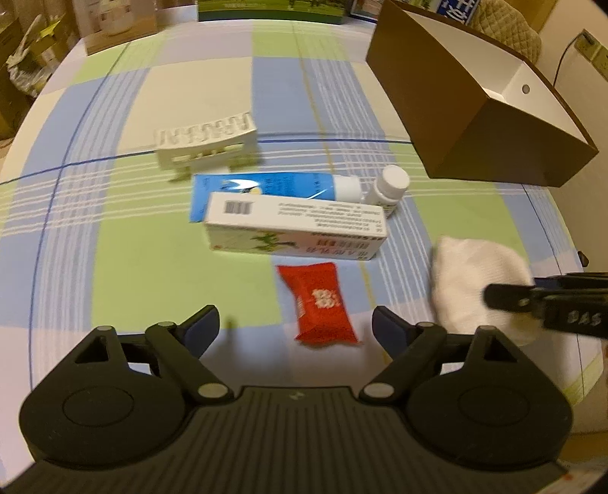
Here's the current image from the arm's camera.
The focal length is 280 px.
<question>Tell me the distance between the camera and pixel (309, 194). Report lengths in inches.</question>
<answer>8.7 inches</answer>
<question>Please give distance of pixel (252, 326) from pixel (65, 154). Report lengths in inches.</question>
<answer>11.0 inches</answer>
<question>Is pixel (282, 212) at a shallower depth than pixel (132, 116)? Yes or no?</question>
<answer>Yes</answer>
<question>Does pixel (358, 51) fall at a range of less than 10 inches from the camera? Yes or no?</question>
<answer>No</answer>
<question>Pixel (252, 326) and pixel (65, 154): which is further from the camera?</question>
<answer>Pixel (65, 154)</answer>
<question>Tell me how far it is between pixel (132, 116) and pixel (258, 24). Report lengths in inches.</question>
<answer>11.6 inches</answer>
<question>What's the camera's distance to pixel (258, 24)? Report lengths in inches.</question>
<answer>15.2 inches</answer>
